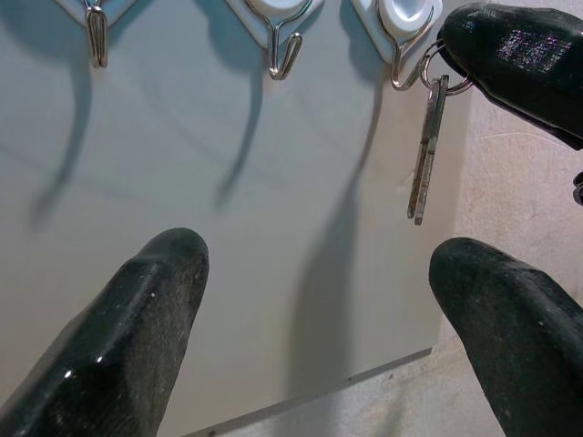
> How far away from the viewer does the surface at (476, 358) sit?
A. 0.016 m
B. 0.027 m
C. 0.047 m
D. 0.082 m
D
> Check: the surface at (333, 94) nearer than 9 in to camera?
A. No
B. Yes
B
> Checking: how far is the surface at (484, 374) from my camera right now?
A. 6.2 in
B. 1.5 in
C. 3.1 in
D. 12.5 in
C
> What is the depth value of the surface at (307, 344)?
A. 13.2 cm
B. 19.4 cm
B
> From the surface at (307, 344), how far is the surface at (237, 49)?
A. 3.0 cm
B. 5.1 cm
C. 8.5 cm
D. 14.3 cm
D
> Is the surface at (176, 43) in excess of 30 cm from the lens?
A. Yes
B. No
B
